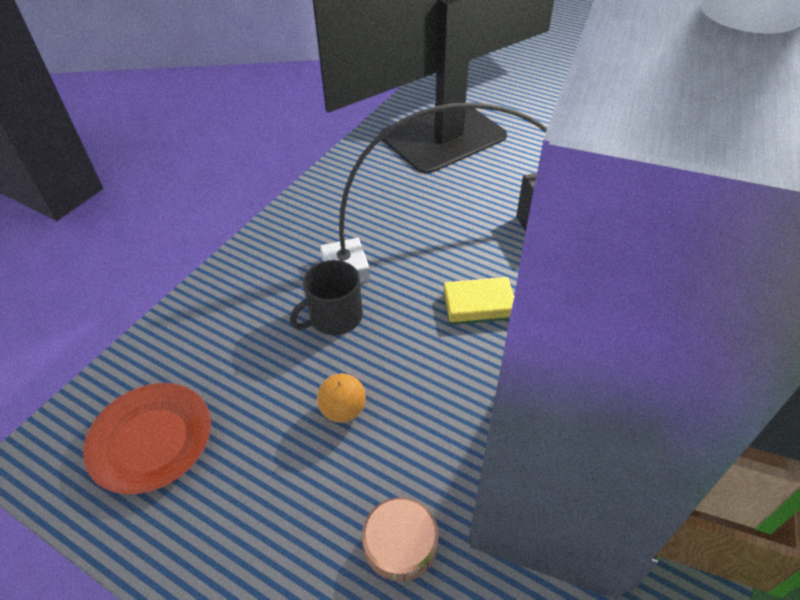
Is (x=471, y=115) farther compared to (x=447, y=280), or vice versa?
(x=471, y=115)

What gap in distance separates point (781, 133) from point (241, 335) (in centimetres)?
75.8

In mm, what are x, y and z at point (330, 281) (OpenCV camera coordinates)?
(-106, -28, 939)

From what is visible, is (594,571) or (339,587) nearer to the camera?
(594,571)

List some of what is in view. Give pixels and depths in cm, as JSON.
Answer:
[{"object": "can", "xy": [400, 539], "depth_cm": 67.8}, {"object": "mug", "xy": [331, 286], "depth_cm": 94.8}]

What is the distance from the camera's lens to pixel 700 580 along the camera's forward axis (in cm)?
67.9

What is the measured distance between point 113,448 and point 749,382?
73.0 centimetres

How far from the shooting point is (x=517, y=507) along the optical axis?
590mm

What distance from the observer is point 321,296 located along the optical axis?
95.3 centimetres

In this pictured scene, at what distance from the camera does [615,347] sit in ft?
1.258

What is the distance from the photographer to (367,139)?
1.246 meters

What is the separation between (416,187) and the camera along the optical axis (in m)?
1.142

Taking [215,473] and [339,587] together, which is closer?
[339,587]

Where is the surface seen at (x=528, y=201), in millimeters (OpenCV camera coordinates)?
(212, -163, 1015)

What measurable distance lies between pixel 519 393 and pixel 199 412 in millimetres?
510

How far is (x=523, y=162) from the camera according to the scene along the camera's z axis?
46.75 inches

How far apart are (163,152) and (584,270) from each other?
2.419 metres

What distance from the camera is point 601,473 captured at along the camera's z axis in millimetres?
494
